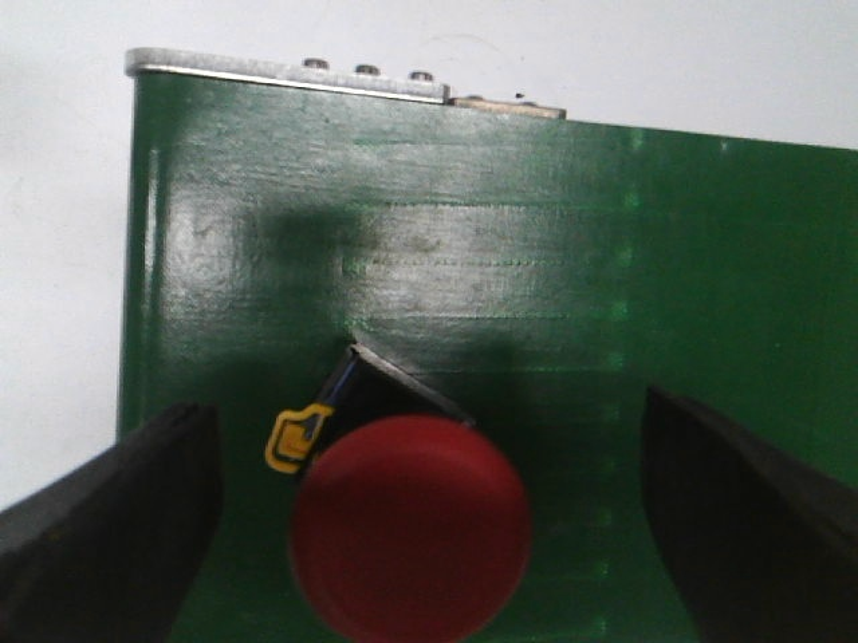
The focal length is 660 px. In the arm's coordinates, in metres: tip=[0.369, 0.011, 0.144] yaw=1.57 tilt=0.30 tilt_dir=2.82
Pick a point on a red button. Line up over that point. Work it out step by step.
Red button: at (412, 524)
Going straight down, the gripper lands at: (422, 464)
Error right in the picture ≈ -0.002 m
Error up in the picture ≈ -0.011 m
Picture right, in the arm's axes = (cos(yaw), sin(yaw)) = (cos(1.57), sin(1.57)) = (0.001, 1.000)
Picture up, in the arm's axes = (-sin(yaw), cos(yaw)) = (-1.000, 0.001)
Move = error right × picture right + error up × picture up = -0.002 × (0.001, 1.000) + (-0.011) × (-1.000, 0.001) = (0.011, -0.002) m
Goal = tip + move = (0.369, 0.011) + (0.011, -0.002) = (0.380, 0.009) m
Length of the move = √(0.011² + (-0.002)²) = 0.011 m
Lined up already (within 0.02 m)? 0.011 < 0.02, so yes
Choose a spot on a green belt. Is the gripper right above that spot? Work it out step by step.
Green belt: at (468, 241)
Going straight down, the gripper lands at: (422, 464)
Error right in the picture ≈ 0.017 m
Error up in the picture ≈ 0.043 m
Picture right, in the arm's axes = (cos(yaw), sin(yaw)) = (cos(1.57), sin(1.57)) = (0.001, 1.000)
Picture up, in the arm's axes = (-sin(yaw), cos(yaw)) = (-1.000, 0.001)
Move = error right × picture right + error up × picture up = 0.017 × (0.001, 1.000) + 0.043 × (-1.000, 0.001) = (-0.043, 0.017) m
Goal = tip + move = (0.369, 0.011) + (-0.043, 0.017) = (0.326, 0.028) m
Length of the move = √((-0.043)² + 0.017²) = 0.046 m
Lined up (within 0.02 m)? 0.046 ≥ 0.02, so no
